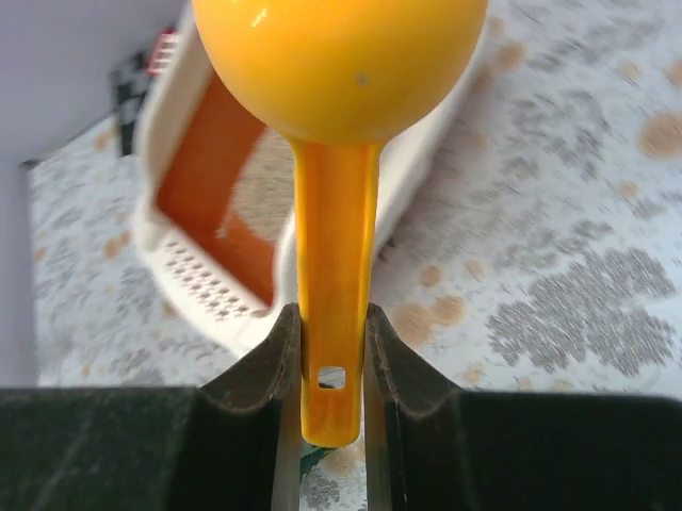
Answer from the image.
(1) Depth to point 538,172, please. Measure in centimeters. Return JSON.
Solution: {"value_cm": 39.4}
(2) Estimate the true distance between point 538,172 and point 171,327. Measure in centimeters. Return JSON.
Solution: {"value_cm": 52.0}
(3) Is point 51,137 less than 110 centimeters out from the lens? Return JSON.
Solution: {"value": true}
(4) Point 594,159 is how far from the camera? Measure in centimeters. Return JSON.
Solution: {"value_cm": 37.3}
